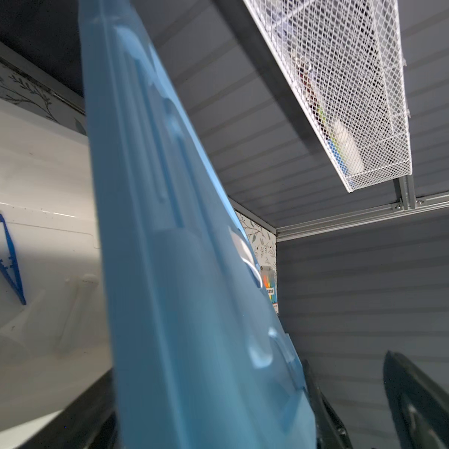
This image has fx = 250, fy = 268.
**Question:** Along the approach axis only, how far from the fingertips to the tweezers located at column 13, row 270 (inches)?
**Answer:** About 7.7 in.

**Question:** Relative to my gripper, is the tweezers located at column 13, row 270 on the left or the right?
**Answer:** I'm going with left.

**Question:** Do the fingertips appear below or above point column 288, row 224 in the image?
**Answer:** The fingertips appear below point column 288, row 224 in the image.

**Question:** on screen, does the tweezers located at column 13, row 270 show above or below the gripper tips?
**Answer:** The tweezers located at column 13, row 270 appears above the gripper tips in the photo.

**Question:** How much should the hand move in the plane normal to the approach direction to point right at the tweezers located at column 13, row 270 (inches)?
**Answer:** You'd move 11.9 in left and 3.8 in down.

